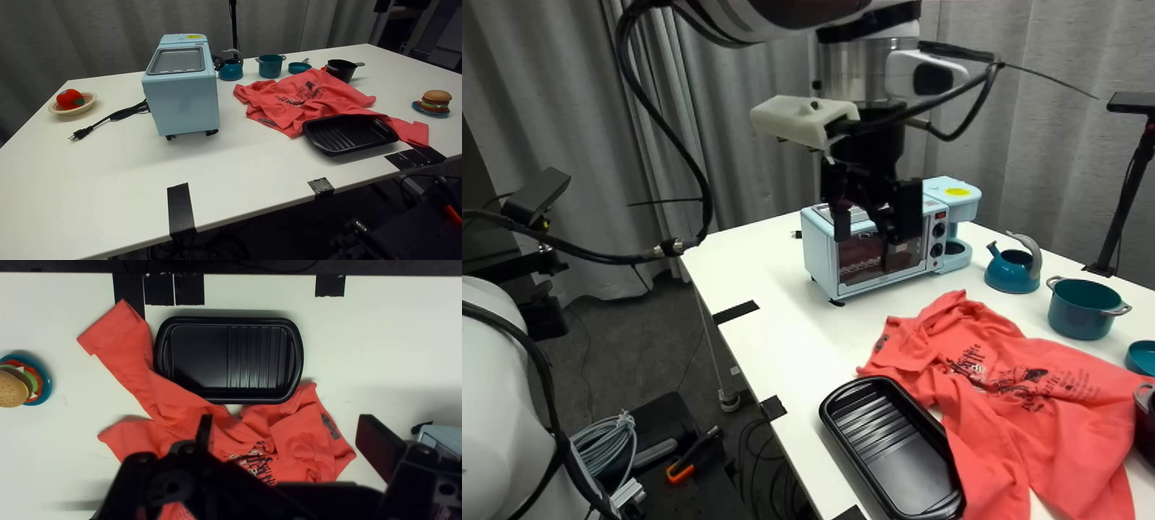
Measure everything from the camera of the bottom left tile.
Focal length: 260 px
<question>What's the overall length of the black tray near <202, 355> (centimeters)? Digits only.</question>
<answer>25.6</answer>
<question>Quick check: width of the black tray near <202, 355> (centimeters)? Digits only.</question>
<answer>15.1</answer>
<question>Distance of the sweatshirt near <300, 433> from the lens (centimeters)? Digits only.</question>
<answer>50.9</answer>
